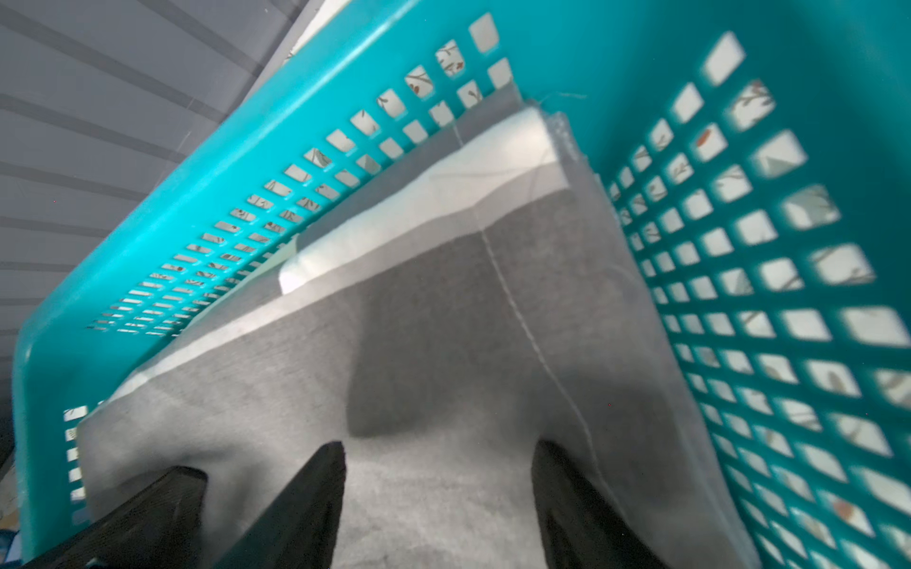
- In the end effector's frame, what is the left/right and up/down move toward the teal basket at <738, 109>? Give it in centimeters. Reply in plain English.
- The sideways and vertical offset from the gripper's axis to the teal basket at <738, 109> is 5.7 cm to the right and 8.8 cm up.
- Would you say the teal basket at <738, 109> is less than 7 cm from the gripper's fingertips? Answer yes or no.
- no
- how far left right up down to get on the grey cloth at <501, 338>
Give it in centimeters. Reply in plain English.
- Before approaching the grey cloth at <501, 338>, the arm must first move 1.5 cm to the right and 3.5 cm up.
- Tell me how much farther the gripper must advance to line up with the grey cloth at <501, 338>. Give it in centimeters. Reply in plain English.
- Projected onto the approach axis, the distance from the fingertips to the grey cloth at <501, 338> comes to 1.0 cm.
